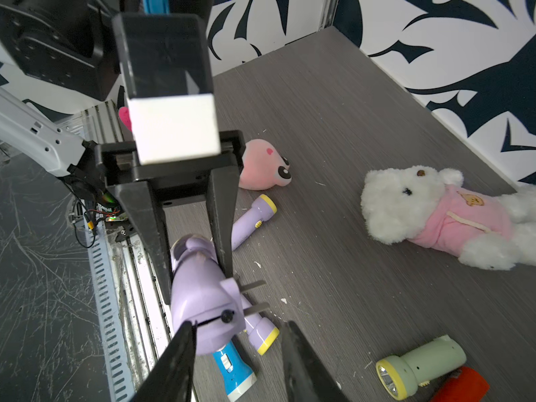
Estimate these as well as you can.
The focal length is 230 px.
> Give the distance from the end effector fingertips to the pink dress. Round it.
42 cm
> Give the distance from the end effector fingertips to the pale green flashlight. Round it.
36 cm
